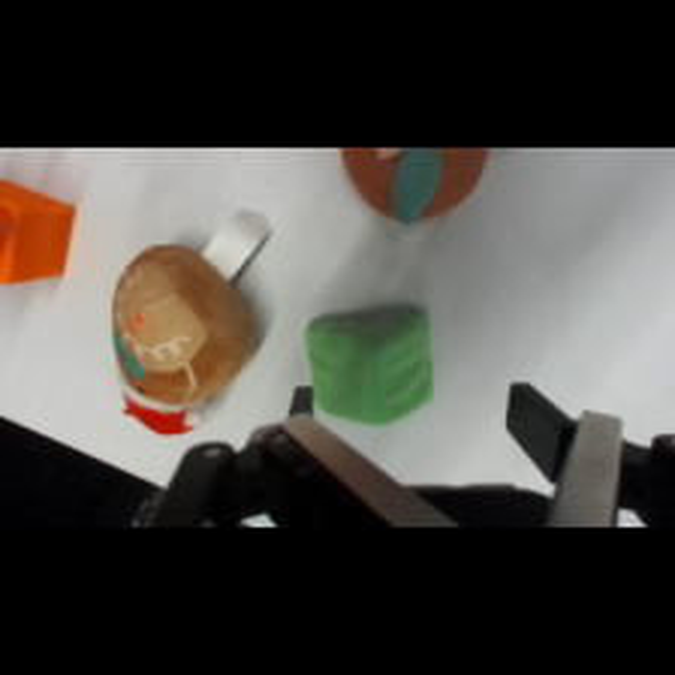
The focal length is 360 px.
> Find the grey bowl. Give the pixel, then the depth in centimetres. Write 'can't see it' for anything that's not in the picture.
can't see it
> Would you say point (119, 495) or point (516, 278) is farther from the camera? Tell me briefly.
Point (119, 495), I'd say.
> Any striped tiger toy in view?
No.
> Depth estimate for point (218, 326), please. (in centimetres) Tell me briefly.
Its depth is about 23 cm.
